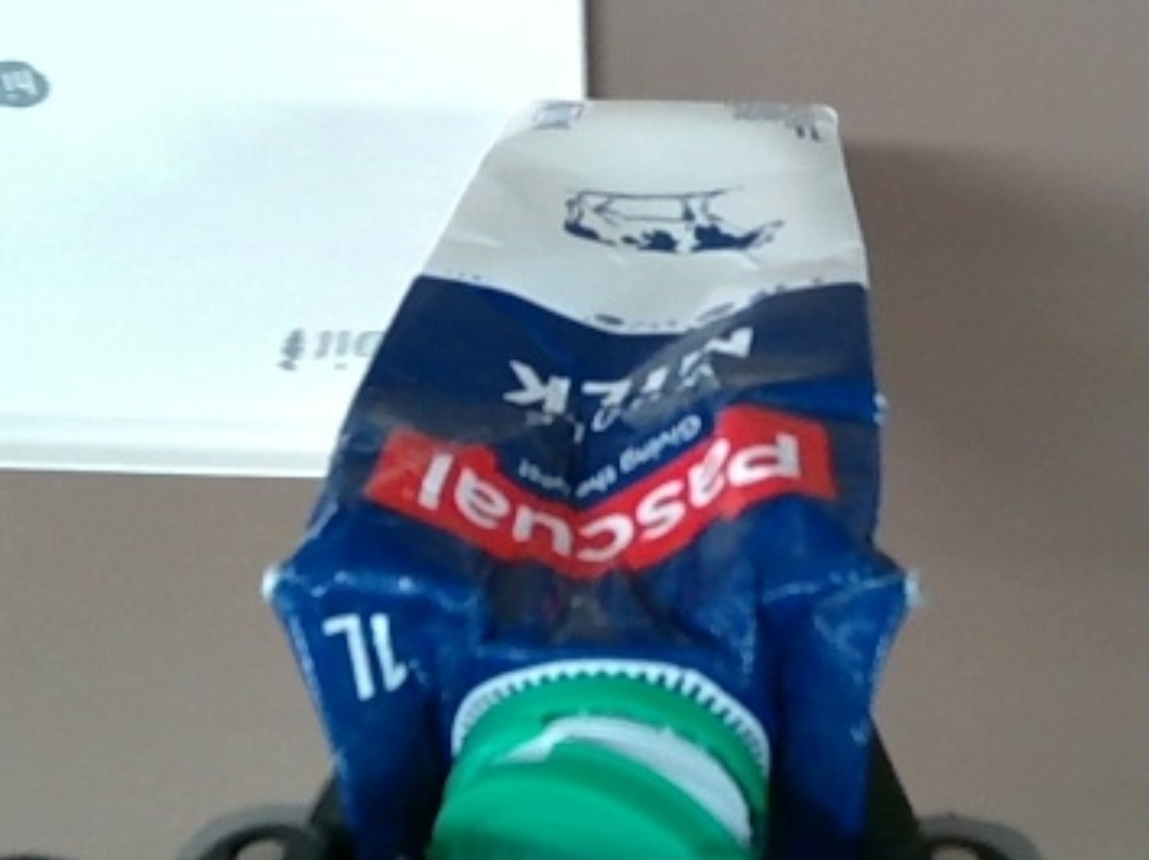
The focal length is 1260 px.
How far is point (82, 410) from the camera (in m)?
0.475
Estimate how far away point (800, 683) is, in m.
0.119
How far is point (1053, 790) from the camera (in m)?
0.499
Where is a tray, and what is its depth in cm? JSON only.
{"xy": [102, 134], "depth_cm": 44.1}
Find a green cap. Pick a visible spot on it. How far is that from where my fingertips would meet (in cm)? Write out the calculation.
Where the fingertips would meet: pixel (636, 757), depth ≈ 16.4 cm
Green cap: pixel (605, 796), depth ≈ 10.7 cm
Forward = object depth − fingertip depth = 10.7 − 16.4 = -5.7 cm
Right of the fingertips ≈ 0.1 cm
Down from the fingertips ≈ -1.7 cm
Distance = √(forward² + right² + down²) = √((-5.7)² + 0.1² + (-1.7)²) = 5.9 cm
